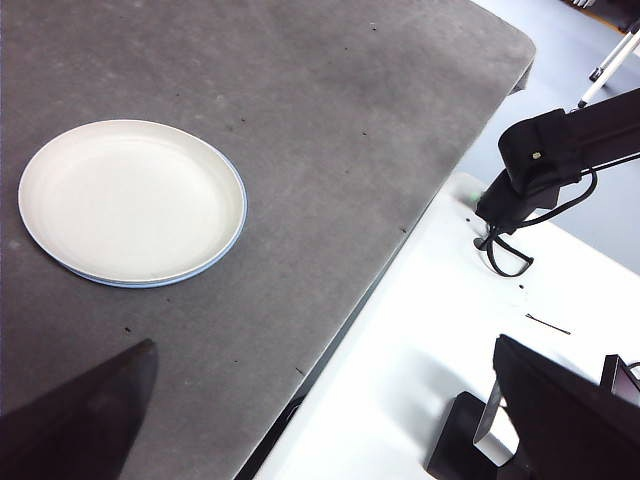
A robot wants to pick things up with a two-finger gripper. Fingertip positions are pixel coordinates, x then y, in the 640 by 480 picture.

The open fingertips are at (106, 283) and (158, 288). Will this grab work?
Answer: No

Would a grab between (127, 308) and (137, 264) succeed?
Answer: Yes

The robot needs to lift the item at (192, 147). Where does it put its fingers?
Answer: [[76, 287], [89, 257]]

